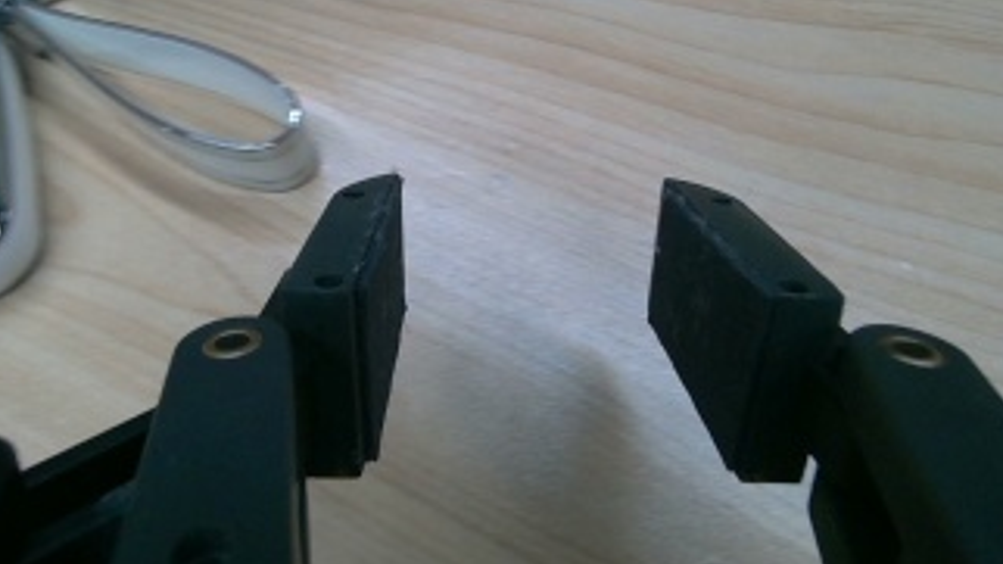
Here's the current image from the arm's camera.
The true width of the pale loop strap is 21 mm.
The camera is separated from the pale loop strap by 133 mm.
